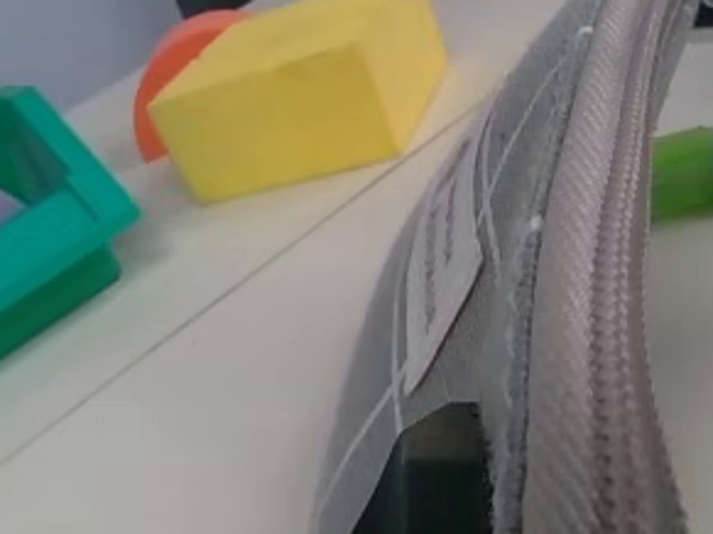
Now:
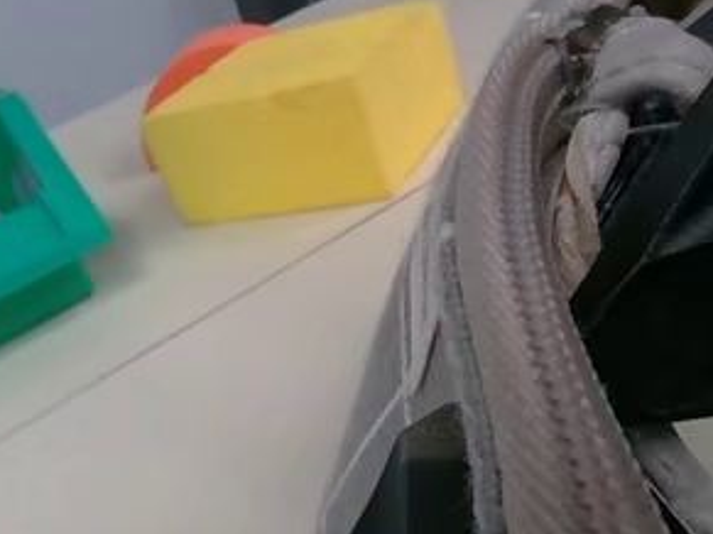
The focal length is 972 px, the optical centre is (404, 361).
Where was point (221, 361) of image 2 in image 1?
[273, 317]
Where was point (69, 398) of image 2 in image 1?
[128, 368]
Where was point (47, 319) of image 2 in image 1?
[82, 303]
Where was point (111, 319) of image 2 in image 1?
[148, 295]
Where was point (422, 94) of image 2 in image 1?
[415, 57]
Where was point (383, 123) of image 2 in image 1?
[387, 86]
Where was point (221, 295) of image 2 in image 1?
[255, 260]
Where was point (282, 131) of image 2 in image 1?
[291, 102]
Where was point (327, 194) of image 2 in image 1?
[337, 159]
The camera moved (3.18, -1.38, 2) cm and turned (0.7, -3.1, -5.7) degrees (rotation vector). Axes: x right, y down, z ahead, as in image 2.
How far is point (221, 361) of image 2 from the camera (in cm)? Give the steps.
In image 1: (273, 317)
Lens distortion: small
Corrected for the turn = (273, 317) rotated by (-0.7, 3.1, 5.7) degrees = (331, 319)
Disparity in x = 331 - 221 = 110 px
Pixels from centre = 331 - 404 = -73 px
Depth = (focal length * move right - pixels from centre * move ahead) / disparity = (972 * 3.18 - (-73) * 2) / 110 = (3090.96 - (-146)) / 110 = 3236.96 / 110 = 29.4 cm
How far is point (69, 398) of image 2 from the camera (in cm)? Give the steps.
In image 1: (128, 368)
Lens distortion: small
Corrected for the turn = (128, 368) rotated by (-0.7, 3.1, 5.7) degrees = (184, 355)
Disparity in x = 184 - 69 = 115 px
Pixels from centre = 184 - 404 = -220 px
Depth = (focal length * move right - pixels from centre * move ahead) / disparity = (972 * 3.18 - (-220) * 2) / 115 = (3090.96 - (-440)) / 115 = 3530.96 / 115 = 30.7 cm
